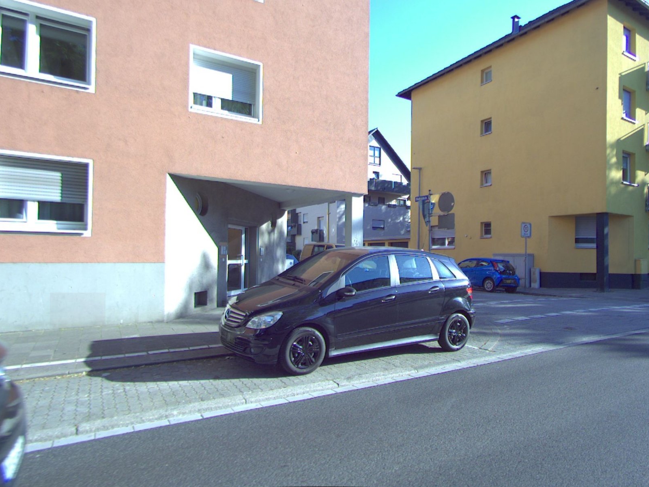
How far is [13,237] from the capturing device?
7006 mm

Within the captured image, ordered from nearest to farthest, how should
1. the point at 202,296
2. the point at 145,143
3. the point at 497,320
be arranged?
the point at 145,143 → the point at 497,320 → the point at 202,296

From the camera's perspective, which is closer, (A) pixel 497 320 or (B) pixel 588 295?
(A) pixel 497 320

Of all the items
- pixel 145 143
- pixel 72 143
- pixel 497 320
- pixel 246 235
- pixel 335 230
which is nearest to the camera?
pixel 72 143

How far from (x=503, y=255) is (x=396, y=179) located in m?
26.2

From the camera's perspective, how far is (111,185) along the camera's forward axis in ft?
25.5

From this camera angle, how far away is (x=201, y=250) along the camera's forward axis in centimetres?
963

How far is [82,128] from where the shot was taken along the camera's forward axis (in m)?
7.57

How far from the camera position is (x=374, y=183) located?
144 feet

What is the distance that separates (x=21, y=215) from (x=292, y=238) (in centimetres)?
4221

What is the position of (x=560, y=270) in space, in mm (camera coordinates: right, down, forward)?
(11371, 1263, 19274)

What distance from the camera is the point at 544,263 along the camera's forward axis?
63.9 feet

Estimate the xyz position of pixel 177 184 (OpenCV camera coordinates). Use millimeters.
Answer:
(-3219, -1247, 8737)

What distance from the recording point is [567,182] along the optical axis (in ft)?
61.0

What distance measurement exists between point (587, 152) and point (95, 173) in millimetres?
19285

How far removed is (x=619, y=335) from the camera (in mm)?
7545

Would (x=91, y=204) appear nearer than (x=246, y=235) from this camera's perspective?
Yes

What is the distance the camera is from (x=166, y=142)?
27.2ft

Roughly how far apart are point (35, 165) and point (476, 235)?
2096 cm

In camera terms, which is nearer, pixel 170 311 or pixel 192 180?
pixel 170 311

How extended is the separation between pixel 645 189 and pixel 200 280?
2088 centimetres

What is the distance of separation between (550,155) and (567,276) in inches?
223

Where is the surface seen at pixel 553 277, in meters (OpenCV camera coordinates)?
(11.07, 1.59, 19.31)
